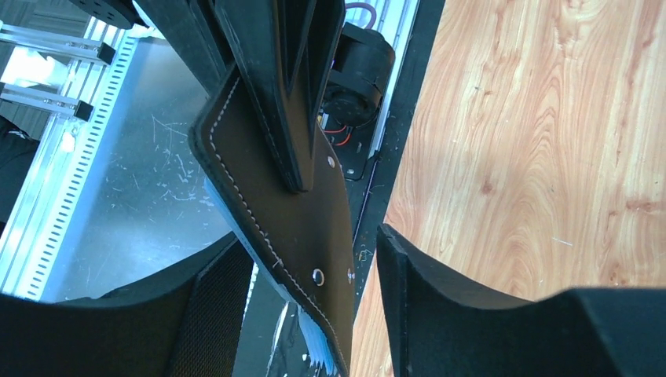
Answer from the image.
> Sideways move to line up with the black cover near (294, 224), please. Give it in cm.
left by 0.6cm
